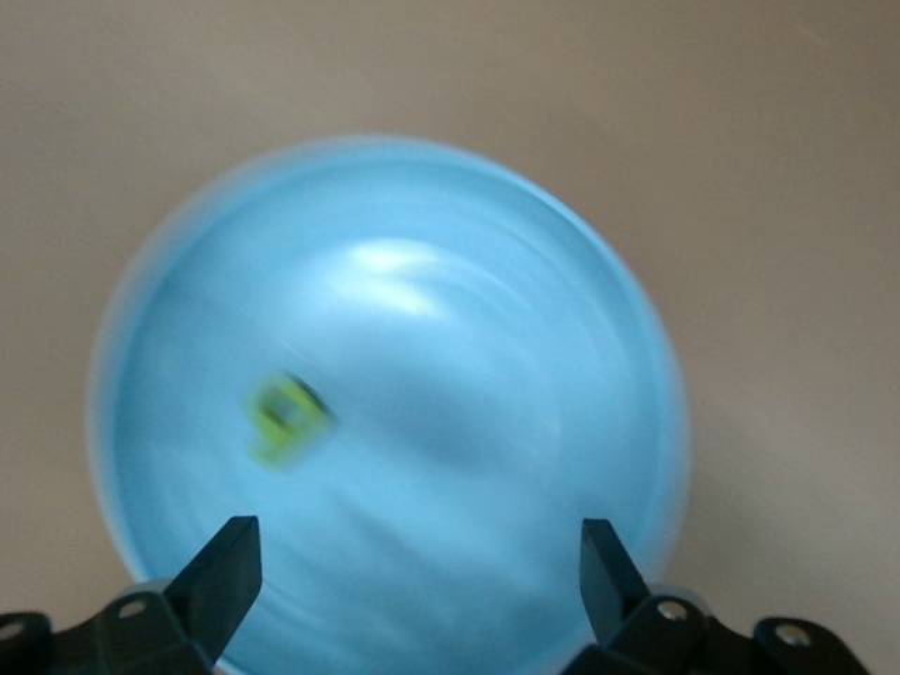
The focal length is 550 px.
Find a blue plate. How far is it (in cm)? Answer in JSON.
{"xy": [423, 269], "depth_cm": 19.9}
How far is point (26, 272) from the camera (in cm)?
21.3
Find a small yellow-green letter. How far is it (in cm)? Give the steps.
Position in the image: (288, 416)
Edge pixels: (260, 436), (312, 390)
Apparent span = sqrt((312 - 260)^2 + (436 - 390)^2) = 69 px
Real span: about 2.6 cm
Depth = focal length * real span / apparent span = 550 * 2.6 / 69 = 20.7 cm
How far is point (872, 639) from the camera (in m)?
0.21
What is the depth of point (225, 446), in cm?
20.4
